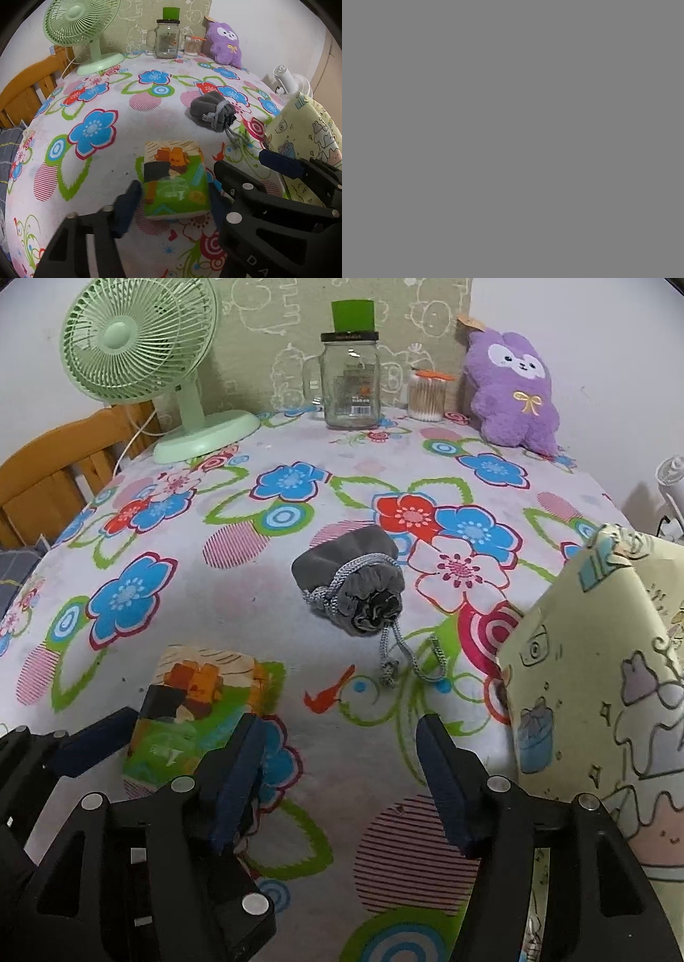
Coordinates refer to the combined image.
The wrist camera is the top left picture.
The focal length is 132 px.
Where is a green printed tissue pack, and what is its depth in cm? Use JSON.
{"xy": [175, 179], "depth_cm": 10.7}
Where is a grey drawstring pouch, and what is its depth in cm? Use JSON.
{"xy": [213, 112], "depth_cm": 15.0}
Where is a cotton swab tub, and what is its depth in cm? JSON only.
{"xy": [192, 45], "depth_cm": 36.5}
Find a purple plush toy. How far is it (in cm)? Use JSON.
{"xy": [225, 44], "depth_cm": 32.7}
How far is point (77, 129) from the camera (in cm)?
16.0
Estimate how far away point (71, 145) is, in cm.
14.4
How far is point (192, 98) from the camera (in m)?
0.215
